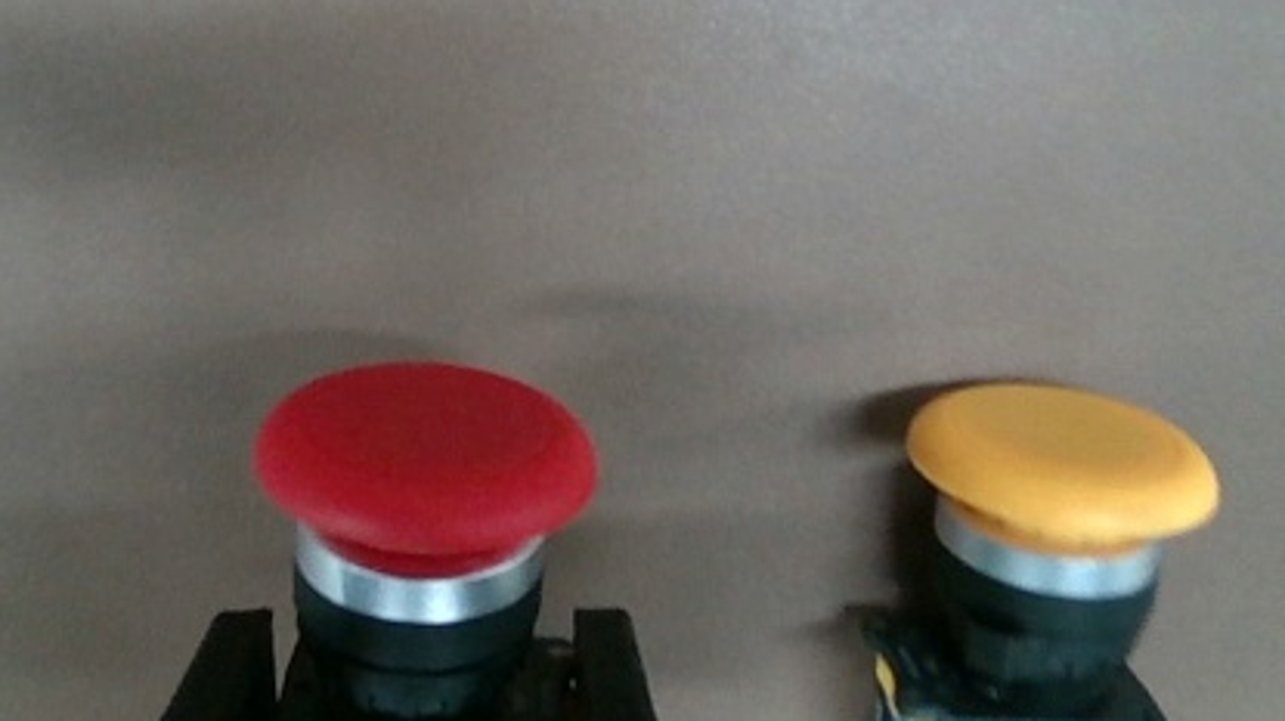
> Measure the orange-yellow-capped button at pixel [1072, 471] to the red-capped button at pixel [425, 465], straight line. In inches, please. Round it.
3
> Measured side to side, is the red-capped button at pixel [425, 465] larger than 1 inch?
yes
